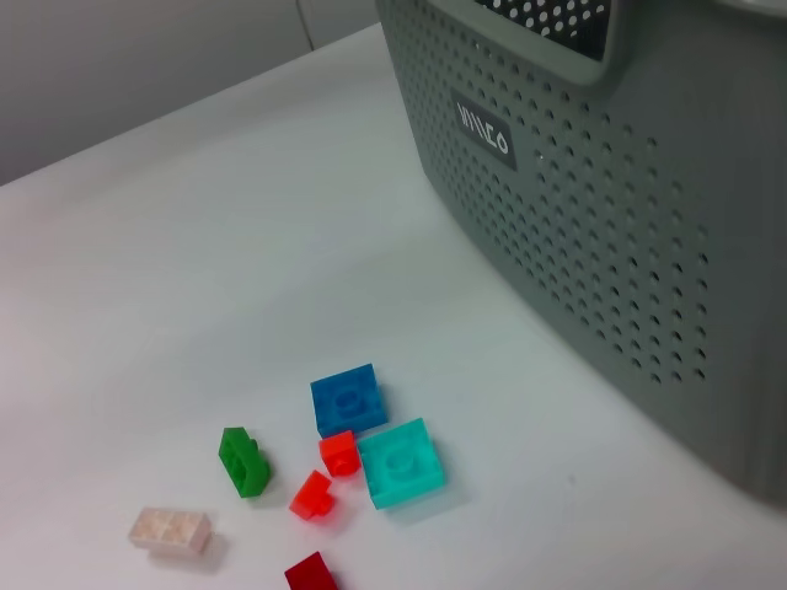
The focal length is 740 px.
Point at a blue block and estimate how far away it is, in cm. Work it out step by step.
Pixel: (348, 402)
Endpoints: (315, 412), (379, 393)
Span in the image = √((379 - 315)² + (412 - 393)²) = 67 px
Physical span ≈ 3.1 cm
Distance = focal length · physical span / span in the image = 740 · 3.1 / 67 = 34.2 cm
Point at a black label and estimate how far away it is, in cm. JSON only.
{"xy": [487, 129], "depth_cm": 31.3}
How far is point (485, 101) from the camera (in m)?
0.302
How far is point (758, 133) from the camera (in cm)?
17.5
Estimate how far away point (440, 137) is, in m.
0.385
